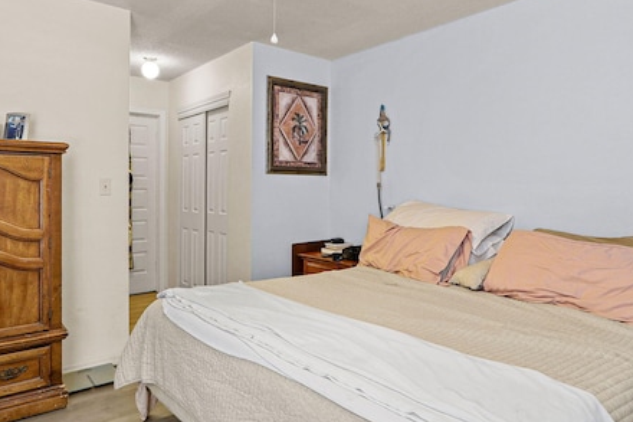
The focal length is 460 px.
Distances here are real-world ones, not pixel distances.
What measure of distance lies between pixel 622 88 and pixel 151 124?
176 inches

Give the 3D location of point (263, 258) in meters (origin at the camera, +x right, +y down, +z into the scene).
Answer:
(-0.45, 0.40, 3.90)

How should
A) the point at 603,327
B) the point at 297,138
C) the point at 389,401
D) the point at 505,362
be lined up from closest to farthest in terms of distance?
the point at 389,401
the point at 505,362
the point at 603,327
the point at 297,138

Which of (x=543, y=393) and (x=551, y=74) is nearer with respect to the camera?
(x=543, y=393)

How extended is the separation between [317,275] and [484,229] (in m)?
1.07

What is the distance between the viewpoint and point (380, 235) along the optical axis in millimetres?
3165

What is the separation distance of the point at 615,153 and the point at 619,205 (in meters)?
0.29

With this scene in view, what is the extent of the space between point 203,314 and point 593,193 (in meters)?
2.22

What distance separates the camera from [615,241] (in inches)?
94.2

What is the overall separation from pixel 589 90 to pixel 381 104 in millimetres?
1573

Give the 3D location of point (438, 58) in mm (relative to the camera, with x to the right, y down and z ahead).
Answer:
(906, -1141, 3418)

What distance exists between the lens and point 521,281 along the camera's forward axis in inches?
92.4

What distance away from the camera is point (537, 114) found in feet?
9.43

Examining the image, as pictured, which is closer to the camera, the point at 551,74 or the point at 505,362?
the point at 505,362

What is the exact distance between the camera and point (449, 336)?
1.77 metres

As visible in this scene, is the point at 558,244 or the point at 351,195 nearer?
the point at 558,244

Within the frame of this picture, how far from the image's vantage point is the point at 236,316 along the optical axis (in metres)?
1.88

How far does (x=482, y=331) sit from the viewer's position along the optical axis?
5.95ft

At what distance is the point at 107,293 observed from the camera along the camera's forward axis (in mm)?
3148

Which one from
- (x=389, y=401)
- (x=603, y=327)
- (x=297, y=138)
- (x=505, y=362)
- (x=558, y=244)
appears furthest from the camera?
(x=297, y=138)

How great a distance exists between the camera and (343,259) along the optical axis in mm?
3627

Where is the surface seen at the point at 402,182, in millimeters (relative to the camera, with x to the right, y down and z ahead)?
(685, -233, 3695)

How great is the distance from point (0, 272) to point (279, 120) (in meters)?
2.33
